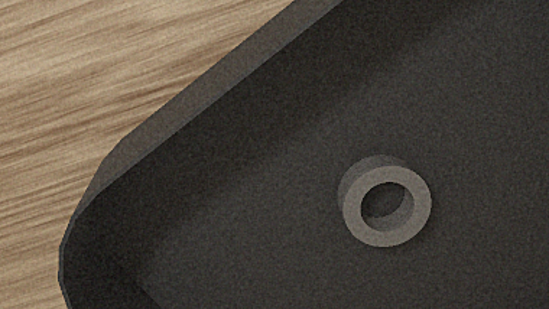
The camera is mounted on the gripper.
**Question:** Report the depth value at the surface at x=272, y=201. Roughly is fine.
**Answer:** 0.36 metres

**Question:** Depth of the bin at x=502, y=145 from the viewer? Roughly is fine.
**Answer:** 0.36 metres

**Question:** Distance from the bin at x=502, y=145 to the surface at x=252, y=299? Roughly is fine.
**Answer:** 0.18 metres

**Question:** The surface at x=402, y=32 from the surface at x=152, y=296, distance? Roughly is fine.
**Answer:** 0.22 metres

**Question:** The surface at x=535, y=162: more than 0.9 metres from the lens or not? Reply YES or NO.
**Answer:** NO

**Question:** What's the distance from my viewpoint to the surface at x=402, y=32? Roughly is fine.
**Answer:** 0.34 metres

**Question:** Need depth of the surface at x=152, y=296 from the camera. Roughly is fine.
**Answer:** 0.38 metres

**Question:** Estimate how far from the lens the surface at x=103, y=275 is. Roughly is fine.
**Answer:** 0.34 metres

